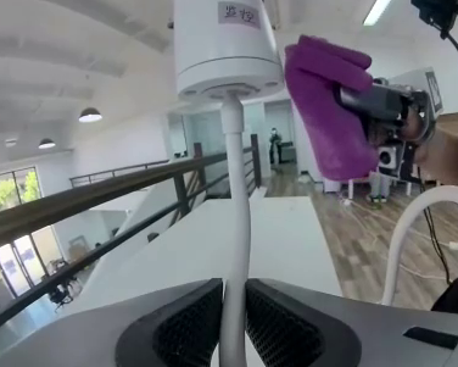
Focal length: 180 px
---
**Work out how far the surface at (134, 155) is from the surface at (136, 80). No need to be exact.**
2.3 m

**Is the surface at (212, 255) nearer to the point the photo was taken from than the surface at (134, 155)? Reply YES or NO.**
YES

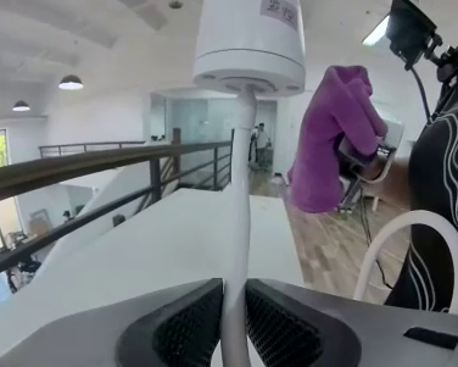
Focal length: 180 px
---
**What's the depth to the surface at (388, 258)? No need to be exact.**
1.6 m

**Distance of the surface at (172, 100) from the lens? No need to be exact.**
6.3 m

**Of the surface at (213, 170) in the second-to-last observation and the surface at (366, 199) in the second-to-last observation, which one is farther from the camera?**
the surface at (213, 170) in the second-to-last observation

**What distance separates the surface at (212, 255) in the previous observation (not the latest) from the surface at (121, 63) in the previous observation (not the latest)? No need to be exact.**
5.9 m

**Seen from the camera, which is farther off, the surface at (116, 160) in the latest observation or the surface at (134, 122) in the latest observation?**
the surface at (134, 122) in the latest observation

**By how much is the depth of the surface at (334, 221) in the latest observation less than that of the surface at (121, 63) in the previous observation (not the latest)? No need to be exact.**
1.5 m

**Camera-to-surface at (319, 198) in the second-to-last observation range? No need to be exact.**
3.3 m

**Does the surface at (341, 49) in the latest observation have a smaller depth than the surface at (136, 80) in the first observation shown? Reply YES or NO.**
YES

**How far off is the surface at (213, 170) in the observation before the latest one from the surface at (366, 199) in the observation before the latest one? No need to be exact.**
4.4 m

